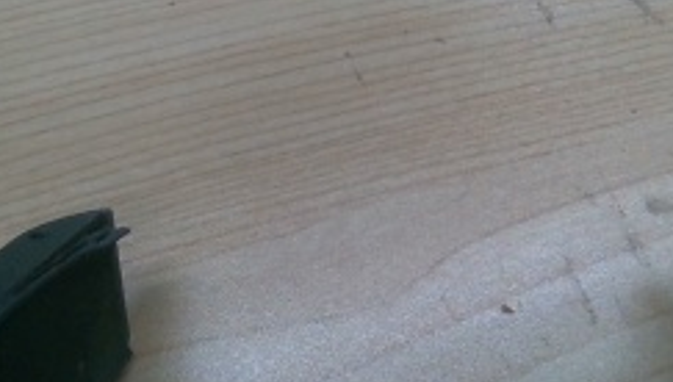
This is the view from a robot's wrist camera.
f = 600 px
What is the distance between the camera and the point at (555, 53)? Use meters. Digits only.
0.12
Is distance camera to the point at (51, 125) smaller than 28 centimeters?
Yes.
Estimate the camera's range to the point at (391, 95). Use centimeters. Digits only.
12
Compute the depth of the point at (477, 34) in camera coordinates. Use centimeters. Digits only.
12
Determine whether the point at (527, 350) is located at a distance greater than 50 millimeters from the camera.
Yes.
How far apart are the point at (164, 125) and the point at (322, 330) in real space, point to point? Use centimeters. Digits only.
5
